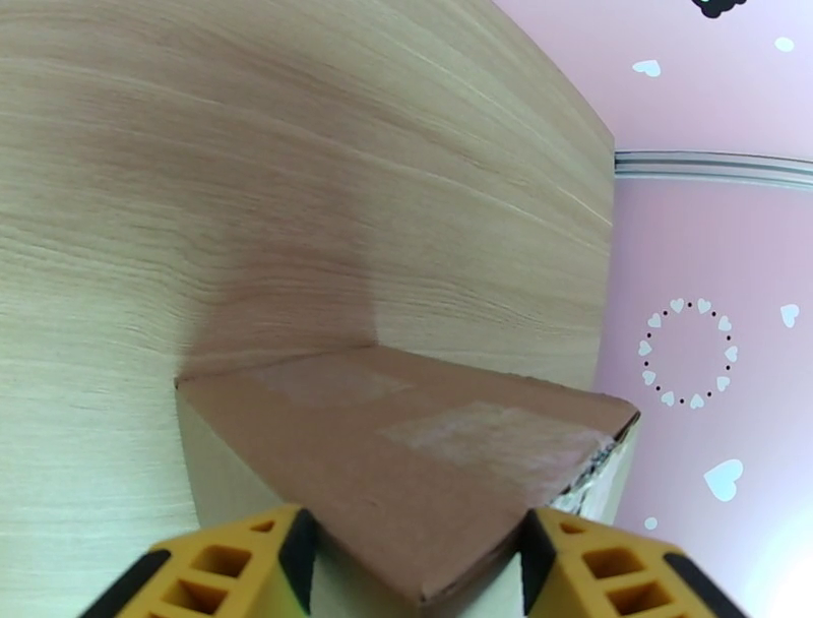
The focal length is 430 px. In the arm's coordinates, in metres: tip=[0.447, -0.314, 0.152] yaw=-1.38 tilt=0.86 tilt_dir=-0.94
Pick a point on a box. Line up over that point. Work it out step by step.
Box: pixel (407, 456)
Going straight down, the gripper lands at: (423, 526)
Error right in the picture: about 0.019 m (as if seen from straight overhead; perspective puts the point's pixel left of the landing spot)
Error up in the picture: about 0.003 m
Picture right, in the arm's axes = (cos(yaw), sin(yaw)) = (cos(-1.38), sin(-1.38)) = (0.190, -0.982)
Picture up, in the arm's axes = (-sin(yaw), cos(yaw)) = (0.982, 0.190)
Move = error right * picture right + error up * picture up = 0.019 * (0.190, -0.982) + 0.003 * (0.982, 0.190) = (0.007, -0.018) m
Goal = tip + move = (0.447, -0.314) + (0.007, -0.018) = (0.454, -0.332) m
Length of the move = sqrt(0.007^2 + (-0.018)^2) = 0.019 m
Lined up already (within 0.02 m)? 0.019 < 0.02, so yes
